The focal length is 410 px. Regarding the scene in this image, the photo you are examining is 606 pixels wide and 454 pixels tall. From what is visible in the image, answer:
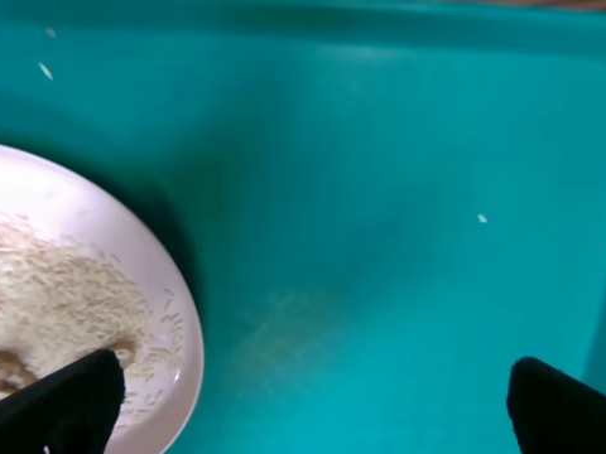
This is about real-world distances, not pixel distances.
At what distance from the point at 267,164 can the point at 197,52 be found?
5.5 cm

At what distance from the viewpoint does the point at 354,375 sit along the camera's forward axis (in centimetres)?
22.3

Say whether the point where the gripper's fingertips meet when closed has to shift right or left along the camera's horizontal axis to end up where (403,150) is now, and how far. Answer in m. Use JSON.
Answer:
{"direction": "right", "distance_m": 0.044}

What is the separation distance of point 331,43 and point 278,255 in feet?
0.32

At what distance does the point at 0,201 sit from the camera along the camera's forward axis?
0.18 meters

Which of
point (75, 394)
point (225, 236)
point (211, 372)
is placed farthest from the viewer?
point (211, 372)

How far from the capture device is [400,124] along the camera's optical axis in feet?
0.60

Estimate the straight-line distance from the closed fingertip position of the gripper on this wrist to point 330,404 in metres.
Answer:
0.15

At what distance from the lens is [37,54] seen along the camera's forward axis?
0.17 meters

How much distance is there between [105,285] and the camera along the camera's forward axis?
0.19 meters

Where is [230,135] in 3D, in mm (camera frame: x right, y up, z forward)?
(-32, 40, 183)

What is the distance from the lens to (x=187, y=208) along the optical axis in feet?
0.63

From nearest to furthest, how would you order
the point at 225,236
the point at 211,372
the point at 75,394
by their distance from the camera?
the point at 75,394, the point at 225,236, the point at 211,372

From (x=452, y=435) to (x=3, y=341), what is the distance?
0.787 feet

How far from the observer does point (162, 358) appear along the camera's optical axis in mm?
208

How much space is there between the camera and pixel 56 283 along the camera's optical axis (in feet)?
0.61

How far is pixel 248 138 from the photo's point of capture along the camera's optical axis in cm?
18.4

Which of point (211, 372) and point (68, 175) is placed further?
point (211, 372)

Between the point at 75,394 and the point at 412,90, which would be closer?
the point at 75,394

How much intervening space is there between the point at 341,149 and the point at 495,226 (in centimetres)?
8.7

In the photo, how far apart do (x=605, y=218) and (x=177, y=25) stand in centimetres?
22.1

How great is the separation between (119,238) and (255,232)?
0.06 metres

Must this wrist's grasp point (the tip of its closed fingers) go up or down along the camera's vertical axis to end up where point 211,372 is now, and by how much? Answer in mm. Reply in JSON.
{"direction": "down", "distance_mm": 43}

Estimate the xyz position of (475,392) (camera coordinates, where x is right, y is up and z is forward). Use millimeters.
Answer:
(99, -95, 230)

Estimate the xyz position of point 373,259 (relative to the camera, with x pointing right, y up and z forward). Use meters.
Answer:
(0.035, -0.016, 0.203)

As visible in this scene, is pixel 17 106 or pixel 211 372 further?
pixel 211 372

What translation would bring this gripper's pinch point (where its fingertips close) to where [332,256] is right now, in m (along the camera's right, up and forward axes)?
(0.012, 0.019, 0.107)
